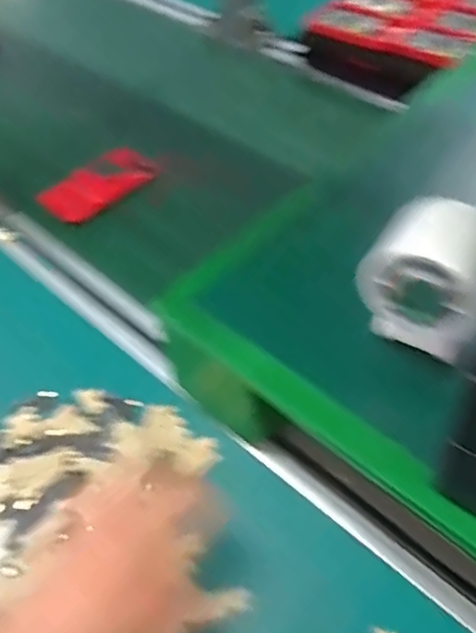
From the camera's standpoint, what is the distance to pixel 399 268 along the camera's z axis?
35.9cm

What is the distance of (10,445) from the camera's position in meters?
0.517

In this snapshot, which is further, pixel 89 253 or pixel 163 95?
pixel 163 95

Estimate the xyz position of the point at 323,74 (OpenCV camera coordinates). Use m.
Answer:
(0.110, -0.310, 0.829)

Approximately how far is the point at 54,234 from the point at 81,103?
520mm

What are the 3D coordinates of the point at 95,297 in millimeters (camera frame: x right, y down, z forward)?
(-169, -22, 772)

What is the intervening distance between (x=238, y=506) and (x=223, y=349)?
0.118 meters

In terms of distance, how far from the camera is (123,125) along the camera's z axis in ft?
3.969

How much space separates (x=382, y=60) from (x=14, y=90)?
21.96 inches

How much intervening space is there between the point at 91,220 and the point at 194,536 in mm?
366

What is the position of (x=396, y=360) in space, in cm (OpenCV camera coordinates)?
(11.5, 3.2, 48.0)

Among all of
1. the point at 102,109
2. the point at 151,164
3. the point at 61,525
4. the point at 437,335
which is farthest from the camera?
the point at 102,109

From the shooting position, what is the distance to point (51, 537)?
0.476 meters

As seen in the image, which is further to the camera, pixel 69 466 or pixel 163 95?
pixel 163 95

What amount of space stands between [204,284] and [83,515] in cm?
19.0

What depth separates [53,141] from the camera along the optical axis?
43.95 inches

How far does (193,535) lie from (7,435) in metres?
0.172

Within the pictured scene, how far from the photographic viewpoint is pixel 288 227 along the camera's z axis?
48.2 cm

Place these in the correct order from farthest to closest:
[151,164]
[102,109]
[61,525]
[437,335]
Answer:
1. [102,109]
2. [151,164]
3. [61,525]
4. [437,335]

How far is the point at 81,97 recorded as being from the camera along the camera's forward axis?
1113 millimetres

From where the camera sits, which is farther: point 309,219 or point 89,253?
point 89,253

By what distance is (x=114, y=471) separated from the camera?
0.499 m

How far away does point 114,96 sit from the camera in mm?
1162
